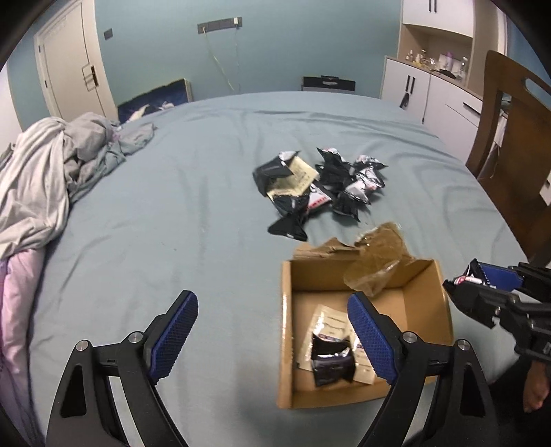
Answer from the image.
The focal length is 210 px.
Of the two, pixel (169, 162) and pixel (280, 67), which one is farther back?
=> pixel (280, 67)
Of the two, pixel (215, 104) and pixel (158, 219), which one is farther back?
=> pixel (215, 104)
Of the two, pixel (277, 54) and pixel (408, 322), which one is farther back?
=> pixel (277, 54)
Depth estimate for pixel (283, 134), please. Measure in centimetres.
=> 48.7
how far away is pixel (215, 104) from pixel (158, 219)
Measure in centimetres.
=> 58.8
